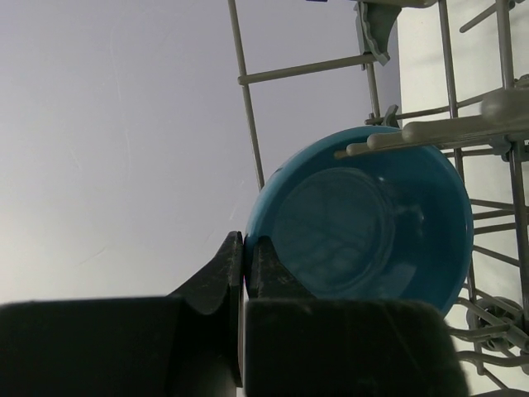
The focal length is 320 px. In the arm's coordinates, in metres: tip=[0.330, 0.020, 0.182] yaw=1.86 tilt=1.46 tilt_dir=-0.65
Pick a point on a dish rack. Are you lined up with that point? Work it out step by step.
Dish rack: pixel (497, 320)
Going straight down, the gripper lands at: (292, 232)
Error right in the picture ≈ 0.072 m
Error up in the picture ≈ -0.045 m
Picture right, in the arm's axes = (cos(yaw), sin(yaw)) = (cos(1.86), sin(1.86)) = (-0.285, 0.958)
Picture up, in the arm's axes = (-sin(yaw), cos(yaw)) = (-0.958, -0.285)
Move = error right × picture right + error up × picture up = 0.072 × (-0.285, 0.958) + (-0.045) × (-0.958, -0.285) = (0.023, 0.082) m
Target = tip + move = (0.330, 0.020) + (0.023, 0.082) = (0.353, 0.102) m
Distance to move = √(0.023² + 0.082²) = 0.085 m
Lined up (within 0.02 m)? 0.085 ≥ 0.02, so no
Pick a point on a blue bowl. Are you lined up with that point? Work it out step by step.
Blue bowl: pixel (368, 227)
Going straight down, the gripper lands at: (292, 232)
Error right in the picture ≈ 0.004 m
Error up in the picture ≈ -0.015 m
Picture right, in the arm's axes = (cos(yaw), sin(yaw)) = (cos(1.86), sin(1.86)) = (-0.285, 0.958)
Picture up, in the arm's axes = (-sin(yaw), cos(yaw)) = (-0.958, -0.285)
Move = error right × picture right + error up × picture up = 0.004 × (-0.285, 0.958) + (-0.015) × (-0.958, -0.285) = (0.013, 0.008) m
Target = tip + move = (0.330, 0.020) + (0.013, 0.008) = (0.343, 0.028) m
Distance to move = √(0.013² + 0.008²) = 0.015 m
Lined up (within 0.02 m)? 0.015 < 0.02, so yes
